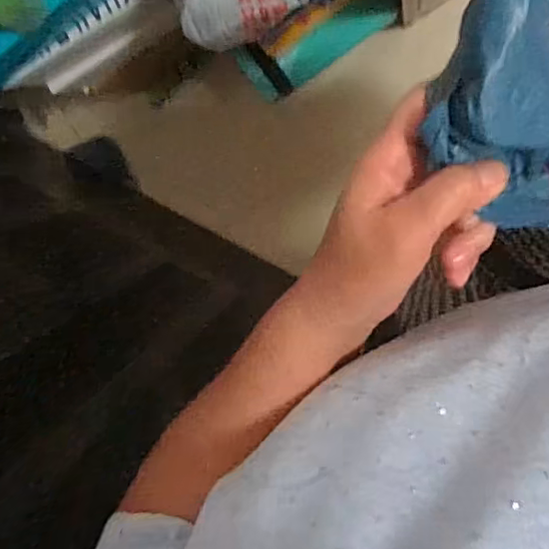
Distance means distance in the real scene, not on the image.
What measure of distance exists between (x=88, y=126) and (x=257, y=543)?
1.36 metres

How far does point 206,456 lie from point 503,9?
255 mm

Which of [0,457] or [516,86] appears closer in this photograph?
[516,86]

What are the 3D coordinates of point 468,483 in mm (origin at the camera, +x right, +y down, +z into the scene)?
(73, 74, 224)

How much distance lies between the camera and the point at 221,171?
1.41m

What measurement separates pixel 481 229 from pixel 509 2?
0.10 metres

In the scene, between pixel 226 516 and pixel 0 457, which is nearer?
pixel 226 516

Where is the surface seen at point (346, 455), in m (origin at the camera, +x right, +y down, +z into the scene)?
(0.032, 0.071, 0.256)

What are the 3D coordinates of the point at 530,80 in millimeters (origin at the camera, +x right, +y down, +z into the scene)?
(111, -84, 226)

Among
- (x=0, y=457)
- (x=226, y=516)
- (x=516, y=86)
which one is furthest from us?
(x=0, y=457)

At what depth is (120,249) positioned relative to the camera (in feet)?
3.89

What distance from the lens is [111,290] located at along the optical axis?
43.35 inches

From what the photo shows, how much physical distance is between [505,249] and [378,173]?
222mm

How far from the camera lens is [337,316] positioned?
28.8 centimetres

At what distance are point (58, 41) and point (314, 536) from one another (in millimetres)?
861

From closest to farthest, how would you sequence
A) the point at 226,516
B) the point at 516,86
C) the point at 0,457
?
the point at 516,86 → the point at 226,516 → the point at 0,457

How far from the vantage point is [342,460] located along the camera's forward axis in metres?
0.26

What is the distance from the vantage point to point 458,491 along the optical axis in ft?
0.73

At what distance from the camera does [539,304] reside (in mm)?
279

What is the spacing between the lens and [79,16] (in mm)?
835

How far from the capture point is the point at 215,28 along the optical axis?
66.8cm

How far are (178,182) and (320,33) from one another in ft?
1.85
